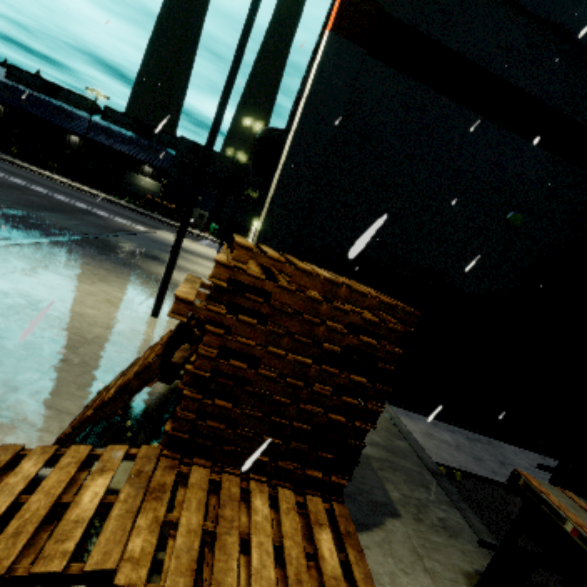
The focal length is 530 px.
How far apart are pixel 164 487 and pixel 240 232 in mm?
63233

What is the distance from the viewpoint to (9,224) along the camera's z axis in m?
21.3

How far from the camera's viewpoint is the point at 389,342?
5.32 m

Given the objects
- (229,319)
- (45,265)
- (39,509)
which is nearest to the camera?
(39,509)

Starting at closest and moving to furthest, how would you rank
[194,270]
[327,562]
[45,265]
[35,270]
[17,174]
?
1. [327,562]
2. [35,270]
3. [45,265]
4. [194,270]
5. [17,174]

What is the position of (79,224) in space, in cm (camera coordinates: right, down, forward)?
(-1061, -316, 2978)

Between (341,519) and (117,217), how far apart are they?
41937 millimetres

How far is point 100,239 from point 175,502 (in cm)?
2145

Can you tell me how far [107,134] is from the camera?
7697 centimetres

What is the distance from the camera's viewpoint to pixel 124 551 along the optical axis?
372 cm

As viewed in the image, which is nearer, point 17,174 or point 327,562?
point 327,562

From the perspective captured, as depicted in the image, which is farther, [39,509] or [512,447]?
[512,447]

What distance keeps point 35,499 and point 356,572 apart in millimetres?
2534

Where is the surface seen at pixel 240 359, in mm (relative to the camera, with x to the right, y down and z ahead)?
(-498, 695, 5414)

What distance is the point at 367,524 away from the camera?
6.25 meters

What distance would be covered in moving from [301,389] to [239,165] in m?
70.1

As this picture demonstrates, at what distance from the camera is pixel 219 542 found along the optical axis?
158 inches

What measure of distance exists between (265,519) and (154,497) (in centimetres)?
97

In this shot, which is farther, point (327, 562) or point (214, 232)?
point (214, 232)

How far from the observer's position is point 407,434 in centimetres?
1094

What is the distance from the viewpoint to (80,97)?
8181 cm

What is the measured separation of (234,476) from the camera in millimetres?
5240

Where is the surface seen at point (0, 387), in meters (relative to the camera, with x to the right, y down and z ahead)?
(-3.44, 1.20, 6.83)
